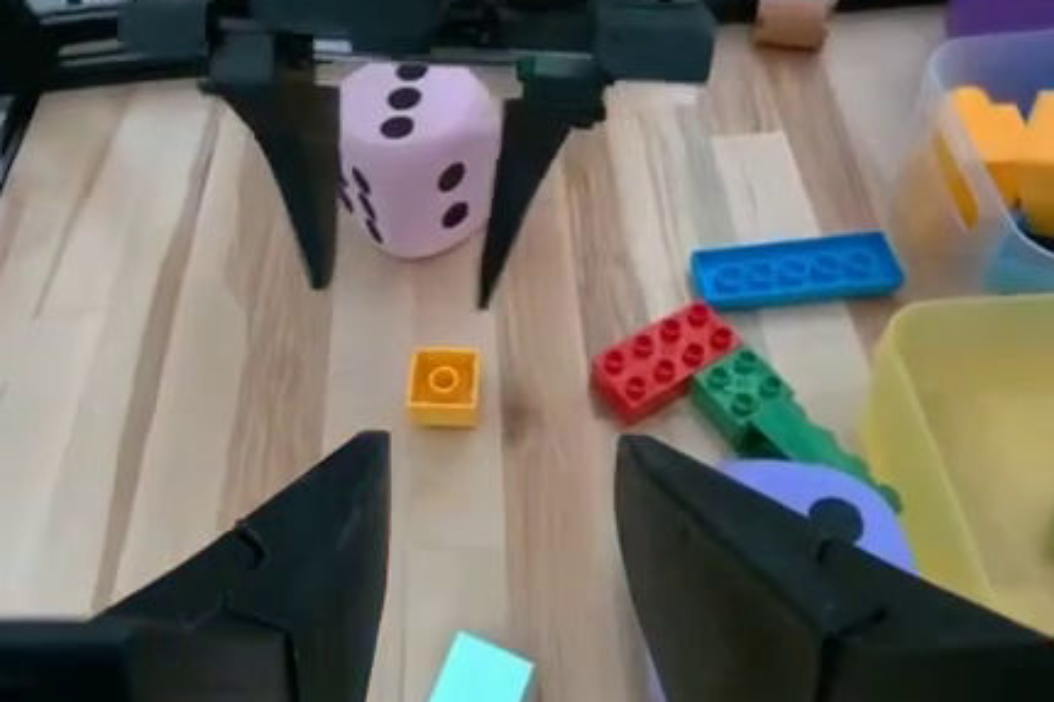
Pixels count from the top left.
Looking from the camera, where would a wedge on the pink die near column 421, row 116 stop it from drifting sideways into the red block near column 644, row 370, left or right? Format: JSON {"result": "right"}
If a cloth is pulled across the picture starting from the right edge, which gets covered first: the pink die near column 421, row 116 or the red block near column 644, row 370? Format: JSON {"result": "the red block"}
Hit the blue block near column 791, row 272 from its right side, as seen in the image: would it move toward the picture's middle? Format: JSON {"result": "yes"}
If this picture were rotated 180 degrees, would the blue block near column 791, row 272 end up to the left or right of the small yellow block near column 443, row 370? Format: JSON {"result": "left"}
